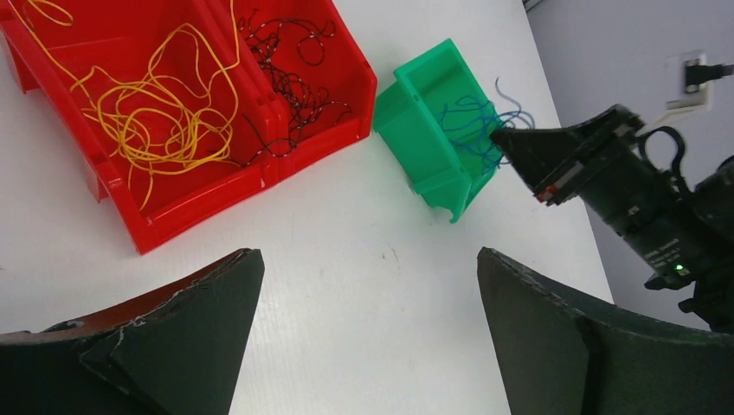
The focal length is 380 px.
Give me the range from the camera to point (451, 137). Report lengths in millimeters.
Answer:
503 millimeters
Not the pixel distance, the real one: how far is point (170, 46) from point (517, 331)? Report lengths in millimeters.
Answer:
332 millimeters
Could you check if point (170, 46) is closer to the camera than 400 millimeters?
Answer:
Yes
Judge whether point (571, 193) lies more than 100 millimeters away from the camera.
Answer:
Yes
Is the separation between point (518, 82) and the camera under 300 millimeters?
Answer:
No
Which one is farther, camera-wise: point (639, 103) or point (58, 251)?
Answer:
Point (639, 103)
